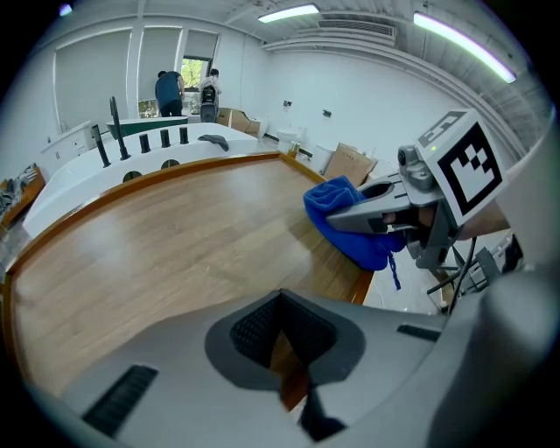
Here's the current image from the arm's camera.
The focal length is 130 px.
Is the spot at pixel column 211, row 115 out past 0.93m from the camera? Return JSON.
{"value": true}
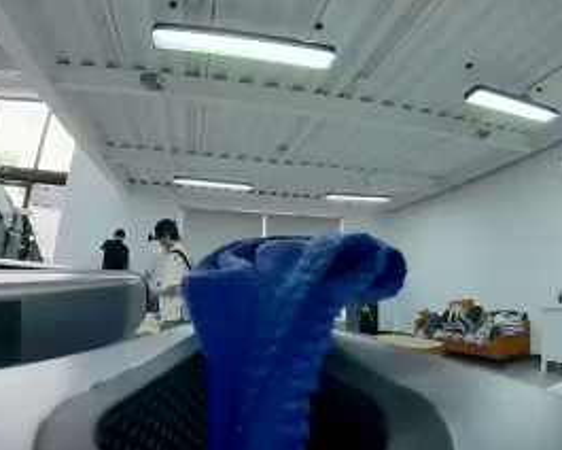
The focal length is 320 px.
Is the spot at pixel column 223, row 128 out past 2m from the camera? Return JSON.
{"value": true}
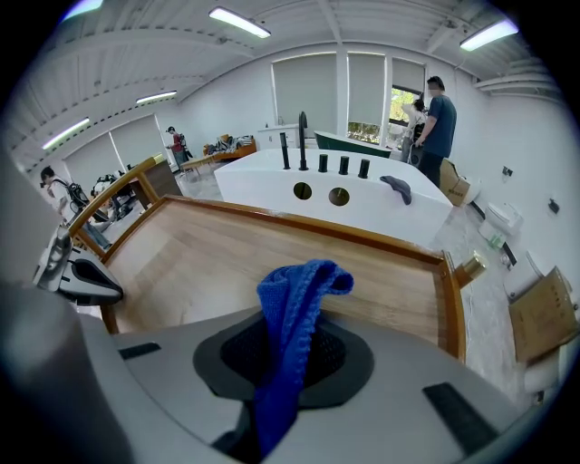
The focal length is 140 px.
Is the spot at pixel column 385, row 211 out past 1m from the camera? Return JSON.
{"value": false}
